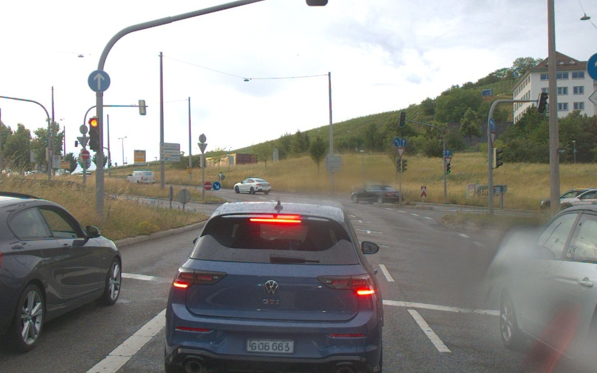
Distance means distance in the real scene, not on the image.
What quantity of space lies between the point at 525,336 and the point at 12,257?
203 inches

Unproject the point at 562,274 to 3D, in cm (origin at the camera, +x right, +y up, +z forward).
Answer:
(231, -73, 589)

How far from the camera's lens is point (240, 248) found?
498 cm

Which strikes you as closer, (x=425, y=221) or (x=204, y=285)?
(x=204, y=285)

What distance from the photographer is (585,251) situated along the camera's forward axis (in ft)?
19.1

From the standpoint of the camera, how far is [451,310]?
9445 millimetres

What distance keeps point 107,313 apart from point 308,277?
4369 millimetres

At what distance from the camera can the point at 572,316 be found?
221 inches

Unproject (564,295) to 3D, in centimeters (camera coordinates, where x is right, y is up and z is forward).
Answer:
(229, -89, 581)

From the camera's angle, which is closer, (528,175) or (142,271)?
(142,271)

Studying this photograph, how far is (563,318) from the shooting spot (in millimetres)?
5814

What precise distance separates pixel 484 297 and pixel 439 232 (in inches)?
583

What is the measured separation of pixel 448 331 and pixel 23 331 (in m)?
4.65

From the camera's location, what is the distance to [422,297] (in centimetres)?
1076

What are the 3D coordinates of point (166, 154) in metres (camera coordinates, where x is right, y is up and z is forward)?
(-11.54, 2.67, 58.28)

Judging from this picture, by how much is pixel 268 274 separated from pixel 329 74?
64.6 m

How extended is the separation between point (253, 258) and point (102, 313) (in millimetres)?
4210

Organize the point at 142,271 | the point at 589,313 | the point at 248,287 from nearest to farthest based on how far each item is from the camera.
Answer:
the point at 248,287 < the point at 589,313 < the point at 142,271

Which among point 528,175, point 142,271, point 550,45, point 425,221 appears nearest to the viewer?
point 142,271

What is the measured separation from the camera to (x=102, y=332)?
23.9 ft

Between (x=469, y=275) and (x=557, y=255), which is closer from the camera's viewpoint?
(x=557, y=255)

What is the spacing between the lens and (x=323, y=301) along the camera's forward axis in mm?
4842

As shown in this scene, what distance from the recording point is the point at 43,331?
686cm
